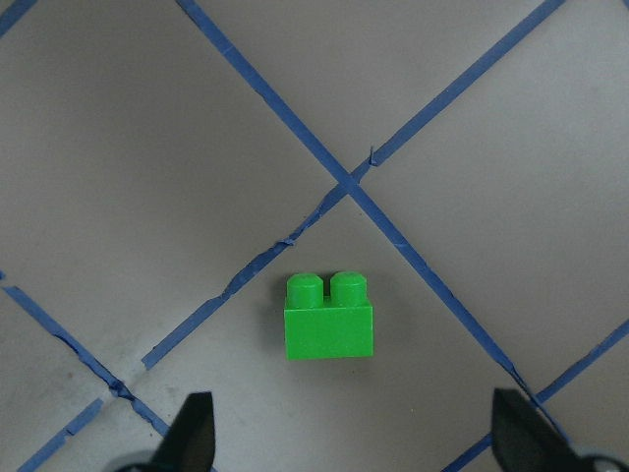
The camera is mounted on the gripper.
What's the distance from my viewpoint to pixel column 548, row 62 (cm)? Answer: Somewhere near 32.7 cm.
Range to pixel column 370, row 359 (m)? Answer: It's 0.361 m away.
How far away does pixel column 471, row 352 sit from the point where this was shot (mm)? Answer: Pixel column 471, row 352 sits about 363 mm away.
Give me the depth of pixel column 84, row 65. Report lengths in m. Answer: Approximately 0.314 m.
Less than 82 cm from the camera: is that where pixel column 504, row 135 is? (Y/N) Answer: Y
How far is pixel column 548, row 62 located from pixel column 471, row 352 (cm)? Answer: I get 22.5 cm.
